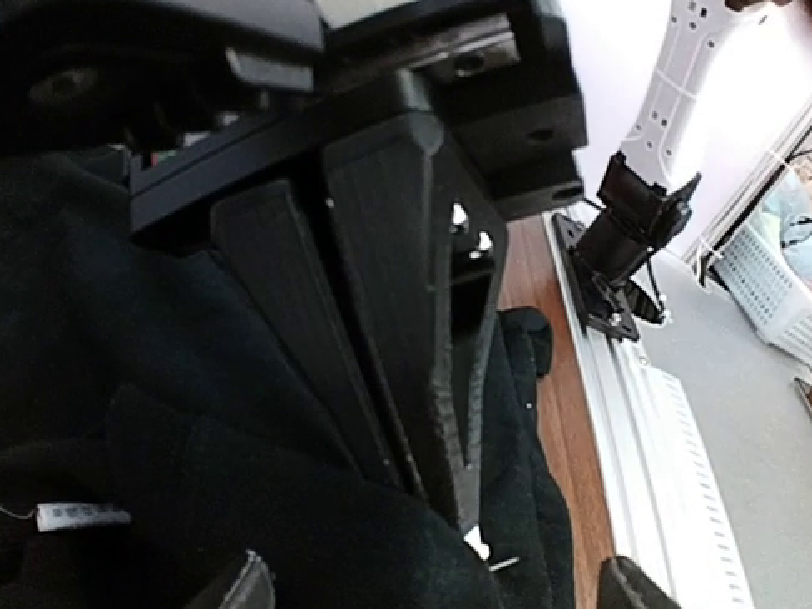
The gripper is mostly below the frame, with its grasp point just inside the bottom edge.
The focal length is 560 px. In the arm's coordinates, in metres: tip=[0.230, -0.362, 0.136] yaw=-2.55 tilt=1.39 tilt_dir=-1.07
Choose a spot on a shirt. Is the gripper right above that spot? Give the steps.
Shirt: pixel (50, 380)
Spot straight below the gripper: (435, 585)
Offset right in the image ≈ -0.131 m
Offset up in the image ≈ 0.103 m
Image right, in the arm's axes = (cos(yaw), sin(yaw)) = (cos(-2.55), sin(-2.55)) = (-0.830, -0.558)
Image up, in the arm's axes = (-sin(yaw), cos(yaw)) = (0.558, -0.830)
Move = offset right · image right + offset up · image up = -0.131 · (-0.830, -0.558) + 0.103 · (0.558, -0.830) = (0.166, -0.012) m
New position = tip + move = (0.230, -0.362) + (0.166, -0.012) = (0.396, -0.374) m
Distance to move = √(0.166² + (-0.012)²) = 0.166 m
Lined up (within 0.02 m)? 0.166 ≥ 0.02, so no
